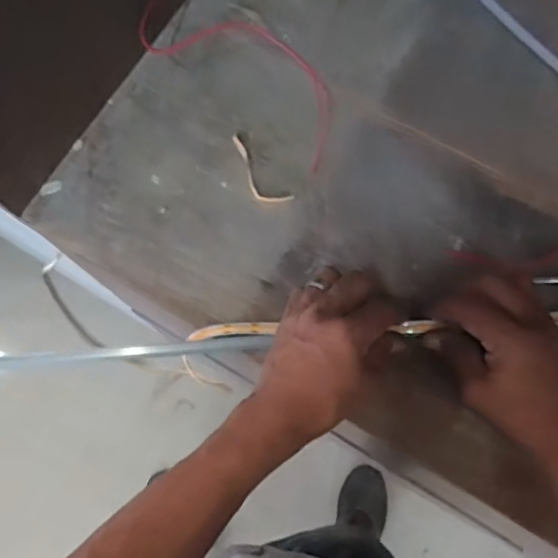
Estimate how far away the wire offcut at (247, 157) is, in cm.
48.9
